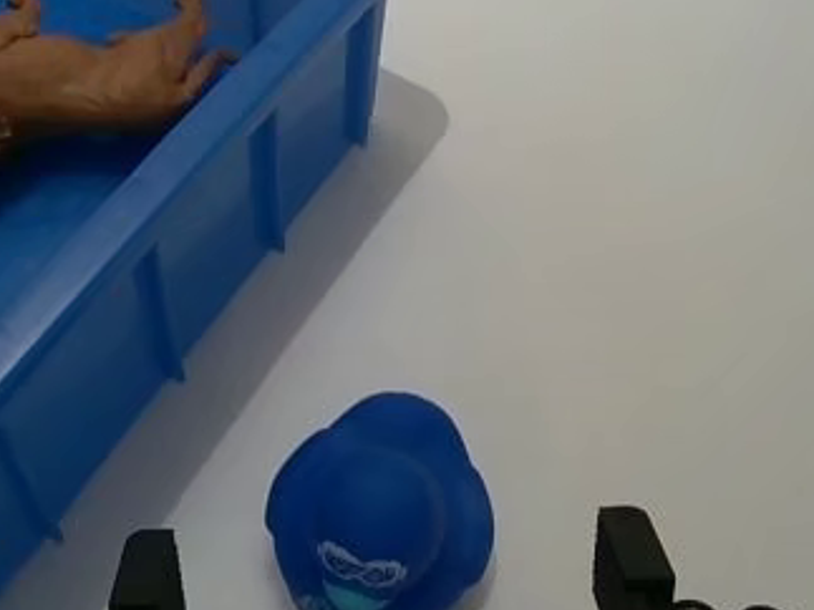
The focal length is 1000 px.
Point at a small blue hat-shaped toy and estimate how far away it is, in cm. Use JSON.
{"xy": [379, 523], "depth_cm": 18.2}
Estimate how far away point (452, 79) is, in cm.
31.2
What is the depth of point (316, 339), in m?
0.251
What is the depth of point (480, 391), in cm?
24.4
